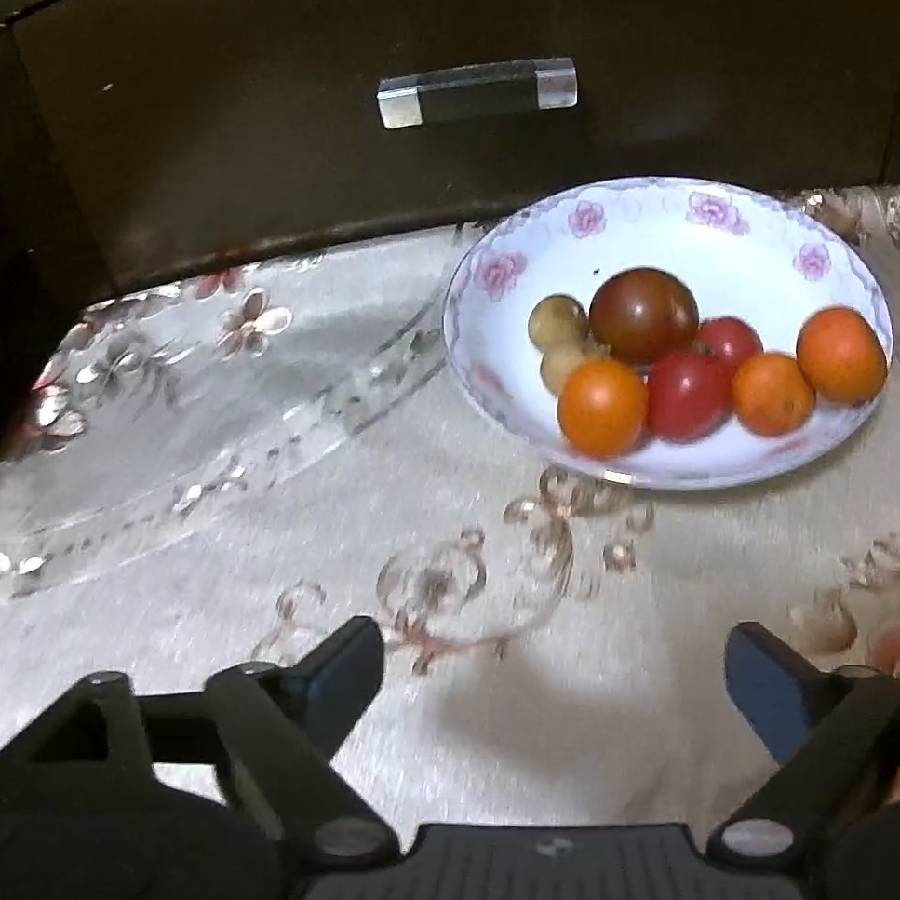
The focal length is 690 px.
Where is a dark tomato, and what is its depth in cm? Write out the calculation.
Location: (645, 302)
Edge pixels: (595, 341), (689, 289)
Size in the image = √((689 − 595)² + (341 − 289)²) = 107 px
Physical size ≈ 4.2 cm
Depth = focal length × physical size / size in the image = 690 × 4.2 / 107 = 27.1 cm
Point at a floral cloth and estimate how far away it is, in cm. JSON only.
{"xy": [221, 476], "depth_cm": 26.7}
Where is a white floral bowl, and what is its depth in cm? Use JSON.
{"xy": [733, 224], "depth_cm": 31.2}
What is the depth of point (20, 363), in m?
0.314
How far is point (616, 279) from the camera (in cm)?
26.1
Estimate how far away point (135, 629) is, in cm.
22.3
